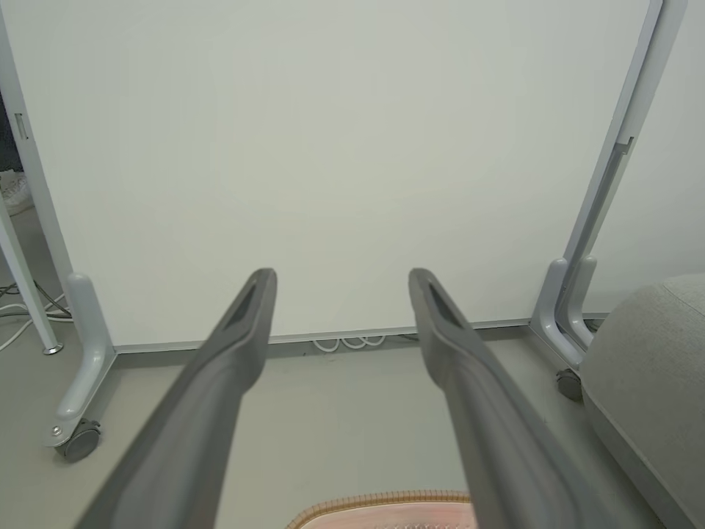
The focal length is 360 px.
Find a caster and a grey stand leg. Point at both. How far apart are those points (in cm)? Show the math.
Caster: pixel (80, 445), depth ≈ 56.7 cm
Grey stand leg: pixel (87, 309), depth ≈ 64.2 cm
Offset across the image ≈ 21.3 cm
Depth offset = 64.2 − 56.7 = 7.5 cm
Distance = √(offset across the image² + depth offset²) = √(21.3² + 7.5²) = 22.6 cm
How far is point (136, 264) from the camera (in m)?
0.629
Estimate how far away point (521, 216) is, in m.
0.715
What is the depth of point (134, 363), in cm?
76.7
